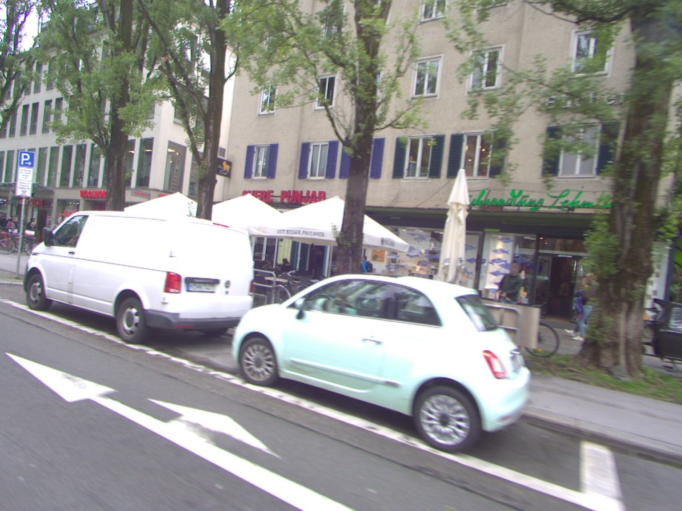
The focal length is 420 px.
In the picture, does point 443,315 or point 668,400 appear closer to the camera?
point 443,315

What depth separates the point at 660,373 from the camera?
26.0ft

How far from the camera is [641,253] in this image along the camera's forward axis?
24.6 feet

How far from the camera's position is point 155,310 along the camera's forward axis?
232 inches

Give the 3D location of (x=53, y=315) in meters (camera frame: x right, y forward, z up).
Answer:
(-5.23, 7.47, -1.05)

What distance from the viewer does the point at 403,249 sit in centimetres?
1428

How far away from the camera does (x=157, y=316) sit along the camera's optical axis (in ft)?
19.2

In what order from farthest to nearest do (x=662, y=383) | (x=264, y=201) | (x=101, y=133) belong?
(x=264, y=201)
(x=101, y=133)
(x=662, y=383)

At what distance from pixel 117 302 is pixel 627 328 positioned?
867 centimetres

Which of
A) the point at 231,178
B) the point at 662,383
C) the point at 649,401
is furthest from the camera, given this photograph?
the point at 231,178

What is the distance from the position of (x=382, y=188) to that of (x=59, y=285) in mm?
12769

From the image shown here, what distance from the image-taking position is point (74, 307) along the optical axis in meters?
7.16

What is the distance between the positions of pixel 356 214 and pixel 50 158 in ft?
105

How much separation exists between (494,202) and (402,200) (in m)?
3.96

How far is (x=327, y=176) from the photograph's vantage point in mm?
18953

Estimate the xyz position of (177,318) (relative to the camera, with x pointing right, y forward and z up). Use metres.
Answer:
(-2.32, 5.87, -0.86)

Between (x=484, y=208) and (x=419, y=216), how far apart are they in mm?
2503

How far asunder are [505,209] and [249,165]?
12.5m

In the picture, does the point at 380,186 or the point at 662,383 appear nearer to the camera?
the point at 662,383

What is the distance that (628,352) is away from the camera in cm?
758

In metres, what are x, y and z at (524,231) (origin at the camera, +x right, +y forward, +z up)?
(6.14, 14.32, 0.76)

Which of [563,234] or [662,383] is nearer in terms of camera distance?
[662,383]

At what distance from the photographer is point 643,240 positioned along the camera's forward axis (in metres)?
7.52
